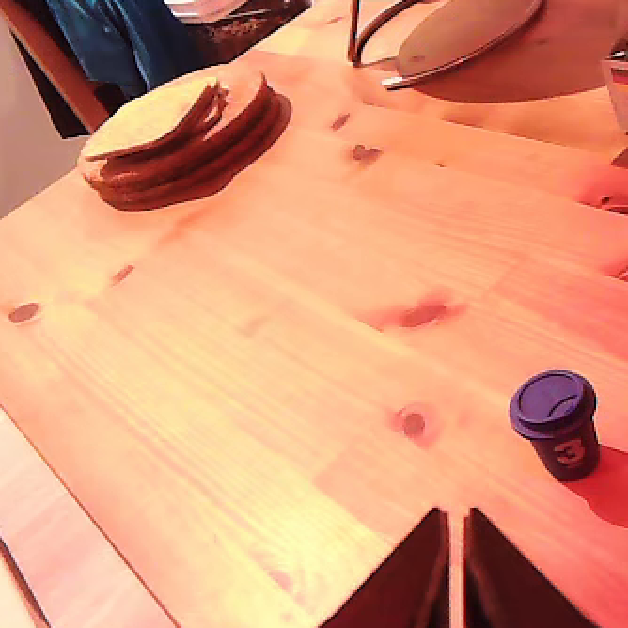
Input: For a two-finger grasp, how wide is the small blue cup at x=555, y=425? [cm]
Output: Maybe 3.3cm.
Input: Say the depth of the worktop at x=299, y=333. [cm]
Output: Approximately 53.0cm.
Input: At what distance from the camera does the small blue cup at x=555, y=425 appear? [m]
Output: Somewhere near 0.347m.
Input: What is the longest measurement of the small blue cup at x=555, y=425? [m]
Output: Roughly 0.048m.
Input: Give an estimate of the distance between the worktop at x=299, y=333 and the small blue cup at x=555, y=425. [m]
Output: Roughly 0.231m.
